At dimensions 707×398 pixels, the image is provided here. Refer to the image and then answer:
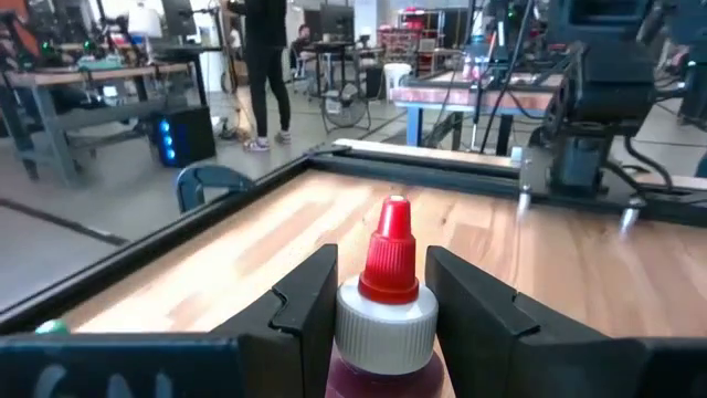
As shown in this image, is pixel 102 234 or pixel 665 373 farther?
pixel 102 234

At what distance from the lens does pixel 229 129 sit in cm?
406.9

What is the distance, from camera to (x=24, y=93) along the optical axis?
9.387ft

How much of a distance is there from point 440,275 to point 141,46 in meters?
4.050

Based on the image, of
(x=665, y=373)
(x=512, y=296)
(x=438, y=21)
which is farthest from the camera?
(x=438, y=21)

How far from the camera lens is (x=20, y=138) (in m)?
3.009

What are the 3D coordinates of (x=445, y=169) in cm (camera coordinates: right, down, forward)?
(13.2, -4.8, 52.6)

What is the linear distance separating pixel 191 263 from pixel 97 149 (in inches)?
169.58

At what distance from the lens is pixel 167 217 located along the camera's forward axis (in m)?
2.386

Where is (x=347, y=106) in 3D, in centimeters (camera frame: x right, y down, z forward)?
(-10.9, -126.7, 474.8)

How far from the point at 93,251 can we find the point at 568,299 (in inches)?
93.61

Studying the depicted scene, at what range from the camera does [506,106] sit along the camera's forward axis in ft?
4.458

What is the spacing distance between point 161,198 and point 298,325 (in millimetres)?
2996

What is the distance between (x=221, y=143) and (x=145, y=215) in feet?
5.589

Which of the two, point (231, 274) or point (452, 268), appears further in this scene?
point (231, 274)

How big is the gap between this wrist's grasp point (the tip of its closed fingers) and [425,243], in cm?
25.9

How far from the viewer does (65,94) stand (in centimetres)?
292.4

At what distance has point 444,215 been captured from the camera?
0.420 meters

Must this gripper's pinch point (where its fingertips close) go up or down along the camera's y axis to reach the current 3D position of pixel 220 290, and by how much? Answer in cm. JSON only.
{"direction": "down", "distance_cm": 5.4}

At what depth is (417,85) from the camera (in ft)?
5.037

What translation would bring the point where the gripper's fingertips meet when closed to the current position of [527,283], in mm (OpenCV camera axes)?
(134, 49, 189)

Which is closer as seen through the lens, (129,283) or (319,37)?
(129,283)

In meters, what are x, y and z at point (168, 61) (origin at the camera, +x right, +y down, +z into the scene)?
(-1.805, -1.359, 3.423)

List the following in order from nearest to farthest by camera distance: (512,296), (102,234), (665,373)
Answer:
(665,373), (512,296), (102,234)

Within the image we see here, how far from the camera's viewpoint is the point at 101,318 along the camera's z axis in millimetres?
269

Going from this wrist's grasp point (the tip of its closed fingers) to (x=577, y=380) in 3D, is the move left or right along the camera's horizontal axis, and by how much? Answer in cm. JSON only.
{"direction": "right", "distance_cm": 1.9}

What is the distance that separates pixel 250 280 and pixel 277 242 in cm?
6.4
